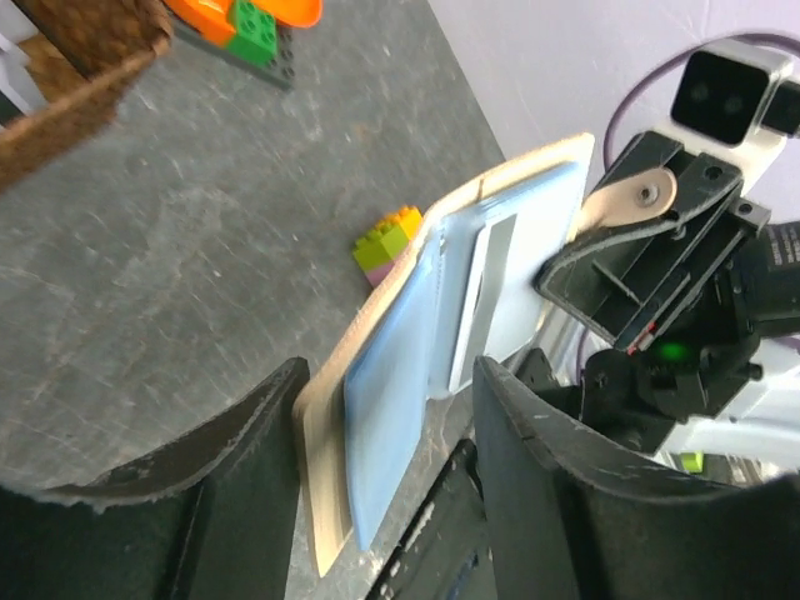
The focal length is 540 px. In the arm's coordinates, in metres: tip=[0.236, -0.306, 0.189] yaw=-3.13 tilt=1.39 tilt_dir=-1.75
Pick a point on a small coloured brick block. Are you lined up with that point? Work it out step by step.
Small coloured brick block: at (379, 246)
Where the gripper would land, going straight down: (390, 368)
Error right in the picture ≈ 0.145 m, after correcting for the viewing angle (in raw pixels, the point is left of the landing spot)
Error up in the picture ≈ 0.163 m
Picture right, in the arm's axes = (cos(yaw), sin(yaw)) = (cos(-3.13), sin(-3.13)) = (-1.000, -0.012)
Picture up, in the arm's axes = (-sin(yaw), cos(yaw)) = (0.012, -1.000)
Move = error right * picture right + error up * picture up = 0.145 * (-1.000, -0.012) + 0.163 * (0.012, -1.000) = (-0.143, -0.165) m
New position = tip + move = (0.236, -0.306) + (-0.143, -0.165) = (0.093, -0.471) m
Length of the move = sqrt((-0.143)^2 + (-0.165)^2) = 0.218 m
Lined up (within 0.02 m)? 0.218 >= 0.02, so no
